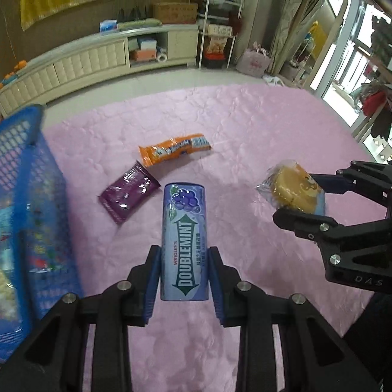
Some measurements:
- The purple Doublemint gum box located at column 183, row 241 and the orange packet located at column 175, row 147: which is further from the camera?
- The more distant is the orange packet.
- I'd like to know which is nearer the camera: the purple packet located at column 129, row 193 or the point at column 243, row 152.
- The purple packet located at column 129, row 193 is closer to the camera.
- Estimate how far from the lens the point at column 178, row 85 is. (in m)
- Looks like 1.167 meters.
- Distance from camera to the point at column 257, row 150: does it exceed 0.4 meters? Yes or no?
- No.
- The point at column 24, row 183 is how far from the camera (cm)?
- 9.9 centimeters, roughly.
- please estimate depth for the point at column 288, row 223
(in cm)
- Somewhere near 12.8 centimeters.
